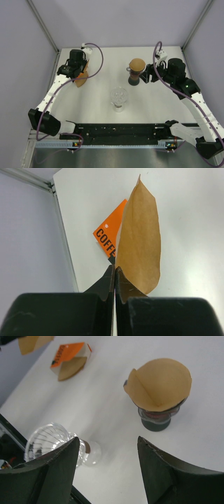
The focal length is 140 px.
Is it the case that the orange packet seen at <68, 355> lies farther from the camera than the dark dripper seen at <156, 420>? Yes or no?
Yes
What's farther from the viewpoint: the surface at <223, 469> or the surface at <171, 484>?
The surface at <223, 469>
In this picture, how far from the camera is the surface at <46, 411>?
577 millimeters
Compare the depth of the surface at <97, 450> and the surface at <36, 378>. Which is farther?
The surface at <36, 378>
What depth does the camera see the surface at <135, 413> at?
464 millimeters
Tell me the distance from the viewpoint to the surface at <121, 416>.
475 millimeters
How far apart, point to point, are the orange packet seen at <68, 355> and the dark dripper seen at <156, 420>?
453 millimeters
